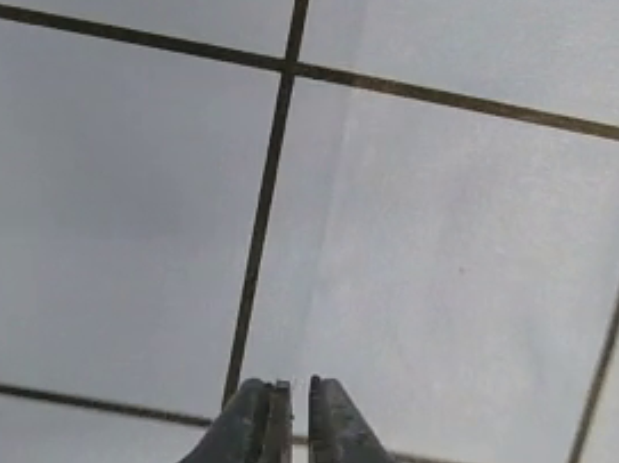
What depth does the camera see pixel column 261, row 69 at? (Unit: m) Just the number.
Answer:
0.189
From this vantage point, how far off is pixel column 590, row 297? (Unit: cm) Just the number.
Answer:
20.0
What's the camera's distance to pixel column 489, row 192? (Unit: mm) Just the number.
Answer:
194
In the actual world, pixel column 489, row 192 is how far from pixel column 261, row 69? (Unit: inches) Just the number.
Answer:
2.2
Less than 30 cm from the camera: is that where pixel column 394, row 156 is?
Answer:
yes
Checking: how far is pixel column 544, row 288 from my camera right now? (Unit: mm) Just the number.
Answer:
199
